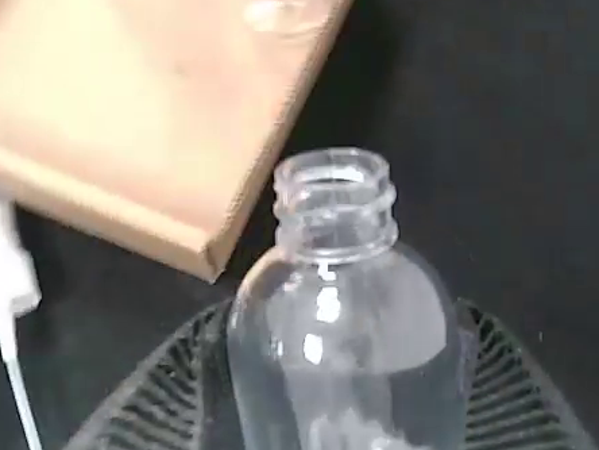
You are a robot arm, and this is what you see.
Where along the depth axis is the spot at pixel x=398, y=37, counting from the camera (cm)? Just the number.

26.3

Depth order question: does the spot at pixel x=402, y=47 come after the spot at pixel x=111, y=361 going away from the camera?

yes

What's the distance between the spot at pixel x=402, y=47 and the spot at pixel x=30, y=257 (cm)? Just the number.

16.9

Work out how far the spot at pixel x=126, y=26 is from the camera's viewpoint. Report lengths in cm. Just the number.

26.5

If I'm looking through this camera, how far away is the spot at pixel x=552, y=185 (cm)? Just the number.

24.5

